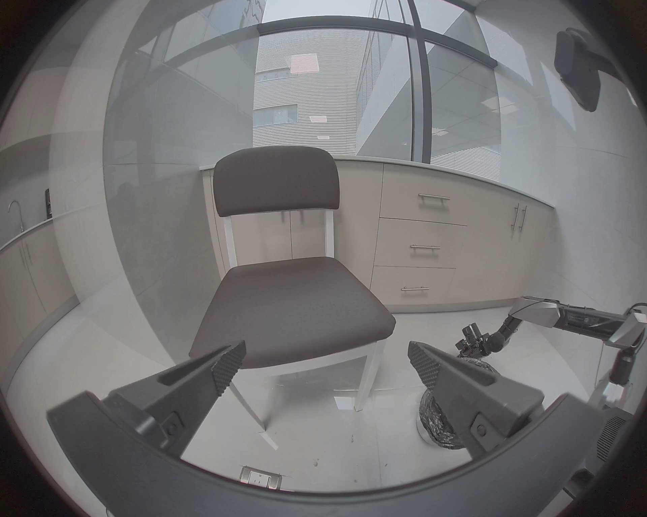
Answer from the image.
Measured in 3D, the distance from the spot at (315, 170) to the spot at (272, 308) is 41.5 cm.
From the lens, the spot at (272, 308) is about 32.5 cm away.
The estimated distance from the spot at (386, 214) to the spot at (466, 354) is 62.3 cm.
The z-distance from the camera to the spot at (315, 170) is 49.9 cm.
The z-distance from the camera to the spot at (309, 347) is 24.9 cm.
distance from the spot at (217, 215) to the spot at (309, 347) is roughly 75.7 cm
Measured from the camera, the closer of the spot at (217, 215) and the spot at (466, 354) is the spot at (466, 354).
